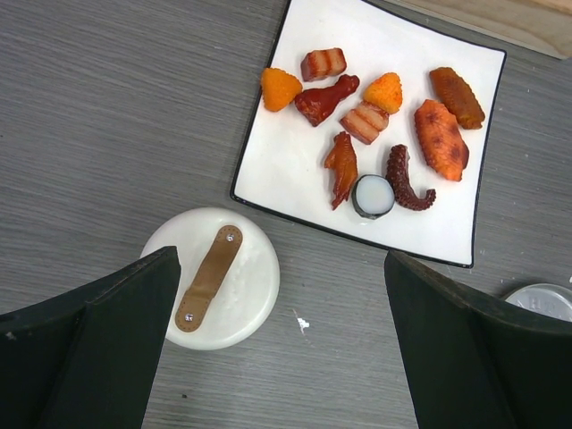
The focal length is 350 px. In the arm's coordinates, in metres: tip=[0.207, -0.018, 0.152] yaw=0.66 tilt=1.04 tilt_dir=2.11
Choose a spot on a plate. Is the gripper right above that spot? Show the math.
Plate: pixel (282, 180)
Where the gripper would land: (251, 260)
Error right in the image ≈ 0.023 m
Error up in the image ≈ 0.064 m
Image right, in the arm's axes = (cos(yaw), sin(yaw)) = (cos(0.66), sin(0.66)) = (0.790, 0.613)
Image up, in the arm's axes = (-sin(yaw), cos(yaw)) = (-0.613, 0.790)
Move = error right × image right + error up × image up = 0.023 × (0.790, 0.613) + 0.064 × (-0.613, 0.790) = (-0.021, 0.065) m
Goal = tip + move = (0.207, -0.018) + (-0.021, 0.065) = (0.186, 0.047) m
Length of the move = √((-0.021)² + 0.065²) = 0.068 m
Lined up (within 0.02 m)? 0.068 ≥ 0.02, so no
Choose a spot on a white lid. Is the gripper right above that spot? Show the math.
White lid: pixel (243, 303)
Where the gripper would land: (251, 260)
Error right in the image ≈ -0.006 m
Error up in the image ≈ -0.032 m
Image right, in the arm's axes = (cos(yaw), sin(yaw)) = (cos(0.66), sin(0.66)) = (0.790, 0.613)
Image up, in the arm's axes = (-sin(yaw), cos(yaw)) = (-0.613, 0.790)
Move = error right × image right + error up × image up = -0.006 × (0.790, 0.613) + (-0.032) × (-0.613, 0.790) = (0.015, -0.029) m
Goal = tip + move = (0.207, -0.018) + (0.015, -0.029) = (0.222, -0.047) m
Length of the move = √(0.015² + (-0.029)²) = 0.033 m
Lined up (within 0.02 m)? 0.033 ≥ 0.02, so no
